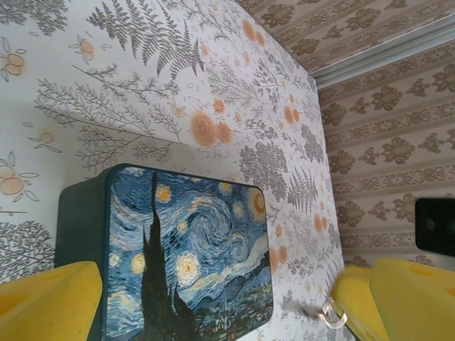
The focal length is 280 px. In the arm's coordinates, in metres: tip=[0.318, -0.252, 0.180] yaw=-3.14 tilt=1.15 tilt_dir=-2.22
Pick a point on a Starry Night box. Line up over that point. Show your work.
Starry Night box: at (175, 241)
Where the gripper would land: (101, 273)
Gap right in the picture ≈ 0.049 m
Gap up in the picture ≈ 0.020 m
Picture right, in the arm's axes = (cos(yaw), sin(yaw)) = (cos(-3.14), sin(-3.14)) = (-1.000, -0.002)
Picture up, in the arm's axes = (-sin(yaw), cos(yaw)) = (0.002, -1.000)
Move = gap right · picture right + gap up · picture up = 0.049 · (-1.000, -0.002) + 0.020 · (0.002, -1.000) = (-0.049, -0.020) m
Target = tip + move = (0.318, -0.252) + (-0.049, -0.020) = (0.269, -0.272) m
Distance to move = √((-0.049)² + (-0.020)²) = 0.053 m
Lined up before moving (within 0.02 m)? 0.053 ≥ 0.02, so no
